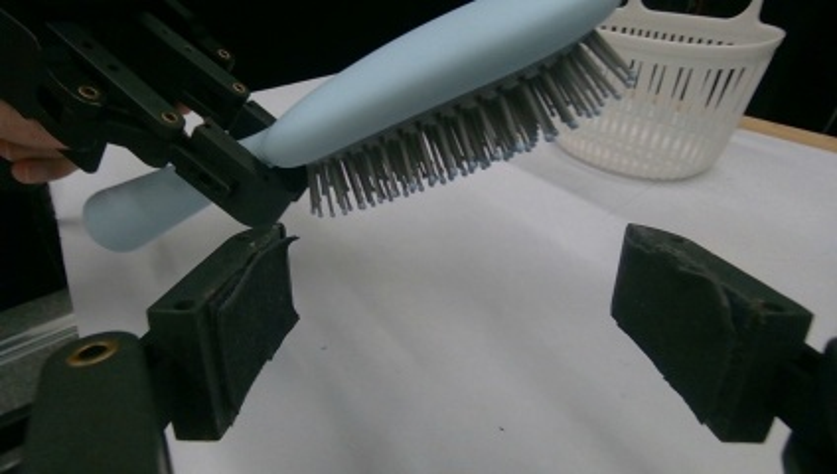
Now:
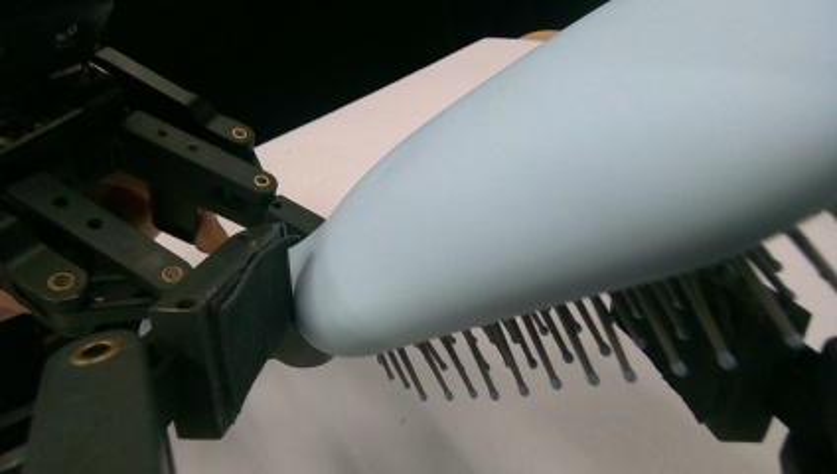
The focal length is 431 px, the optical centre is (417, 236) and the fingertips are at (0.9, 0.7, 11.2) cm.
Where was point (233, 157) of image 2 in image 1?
[219, 67]
